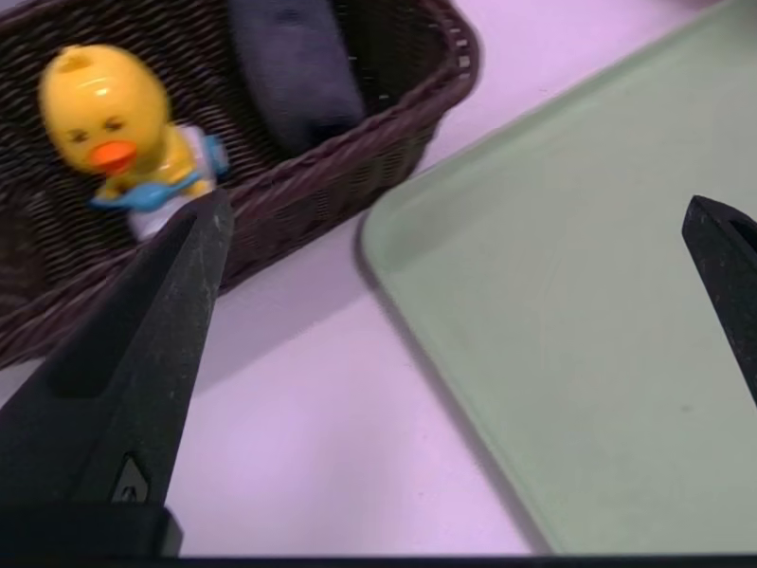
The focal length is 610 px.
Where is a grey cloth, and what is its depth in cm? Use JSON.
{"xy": [289, 43], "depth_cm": 34.3}
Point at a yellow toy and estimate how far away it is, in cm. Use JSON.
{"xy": [117, 137], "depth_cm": 28.0}
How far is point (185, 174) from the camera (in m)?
0.325
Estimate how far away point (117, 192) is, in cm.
31.1
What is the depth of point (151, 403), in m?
0.082
